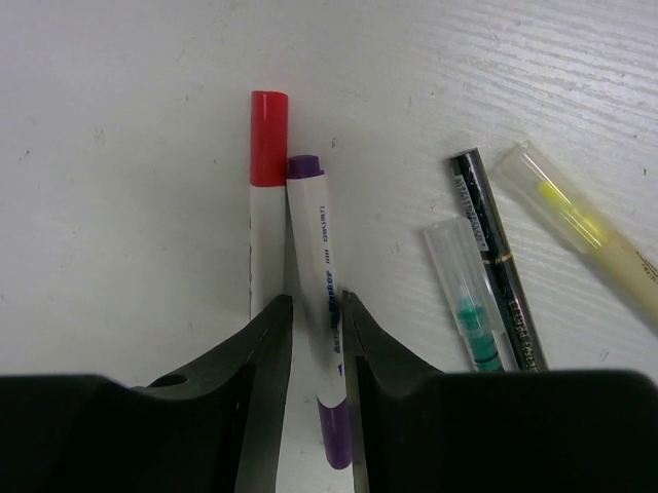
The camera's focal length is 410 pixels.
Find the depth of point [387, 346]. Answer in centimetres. The camera is 9.3 centimetres from point [387, 346].
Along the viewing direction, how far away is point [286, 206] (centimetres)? Estimated at 14.4 centimetres.
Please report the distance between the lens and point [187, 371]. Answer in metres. Maybe 0.080 metres.
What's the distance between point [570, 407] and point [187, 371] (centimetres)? approx 6.9 centimetres
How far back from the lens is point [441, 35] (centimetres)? 12.2 centimetres.
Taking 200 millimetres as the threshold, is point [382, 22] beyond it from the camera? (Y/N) N
